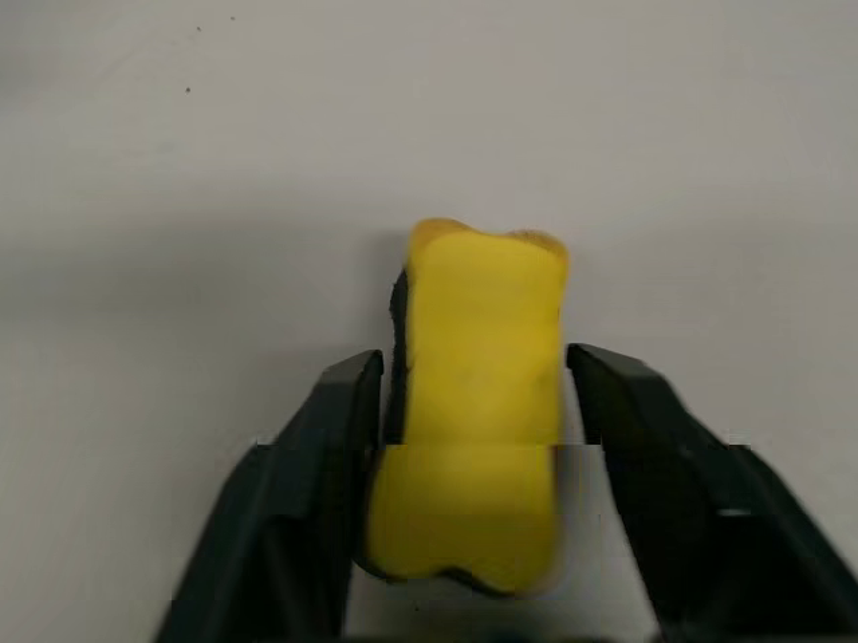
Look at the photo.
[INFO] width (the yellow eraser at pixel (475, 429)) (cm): 3
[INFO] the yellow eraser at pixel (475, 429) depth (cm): 9
